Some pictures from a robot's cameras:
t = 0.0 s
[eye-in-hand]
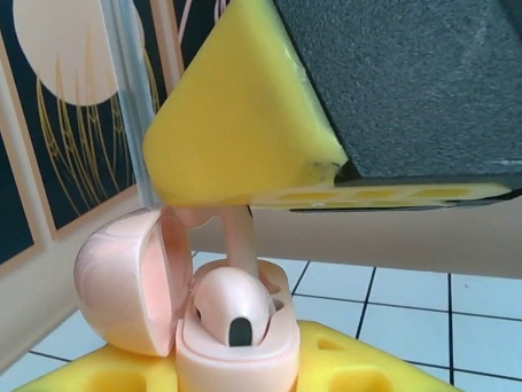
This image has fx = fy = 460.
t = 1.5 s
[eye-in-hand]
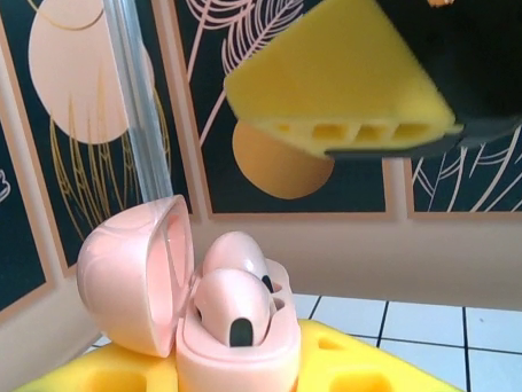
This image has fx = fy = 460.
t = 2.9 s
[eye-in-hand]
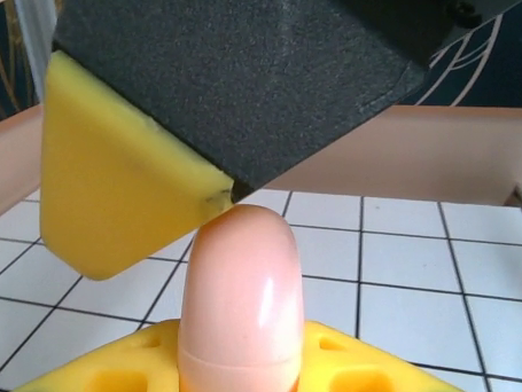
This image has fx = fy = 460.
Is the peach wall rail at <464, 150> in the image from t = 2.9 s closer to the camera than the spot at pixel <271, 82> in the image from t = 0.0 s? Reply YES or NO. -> NO.
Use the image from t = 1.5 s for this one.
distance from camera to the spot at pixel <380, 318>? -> 64.2 cm.
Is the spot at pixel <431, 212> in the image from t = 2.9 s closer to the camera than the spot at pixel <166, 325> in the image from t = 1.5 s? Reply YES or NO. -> NO.
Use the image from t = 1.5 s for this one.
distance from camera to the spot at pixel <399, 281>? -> 74.5 cm.
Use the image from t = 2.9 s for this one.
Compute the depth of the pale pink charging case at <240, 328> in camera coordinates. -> 6.7 cm.
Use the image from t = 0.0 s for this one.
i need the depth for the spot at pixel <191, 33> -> 73.3 cm.
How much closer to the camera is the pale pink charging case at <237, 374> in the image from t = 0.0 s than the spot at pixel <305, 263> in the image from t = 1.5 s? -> 73.4 cm.
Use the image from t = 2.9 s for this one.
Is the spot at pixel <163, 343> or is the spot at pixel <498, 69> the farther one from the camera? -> The spot at pixel <498, 69>.
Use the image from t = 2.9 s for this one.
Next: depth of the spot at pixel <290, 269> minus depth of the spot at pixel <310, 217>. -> -52.8 cm.
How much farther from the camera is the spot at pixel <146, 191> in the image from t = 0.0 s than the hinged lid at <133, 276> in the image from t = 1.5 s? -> 78.4 cm.
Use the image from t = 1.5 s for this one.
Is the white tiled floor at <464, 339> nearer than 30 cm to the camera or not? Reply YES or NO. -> NO.
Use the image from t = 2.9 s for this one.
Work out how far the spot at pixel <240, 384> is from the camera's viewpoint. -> 6.6 cm.
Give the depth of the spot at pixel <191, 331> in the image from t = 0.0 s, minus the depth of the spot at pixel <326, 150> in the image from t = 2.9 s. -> -63.8 cm.
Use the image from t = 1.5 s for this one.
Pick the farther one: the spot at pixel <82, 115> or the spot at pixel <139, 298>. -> The spot at pixel <82, 115>.
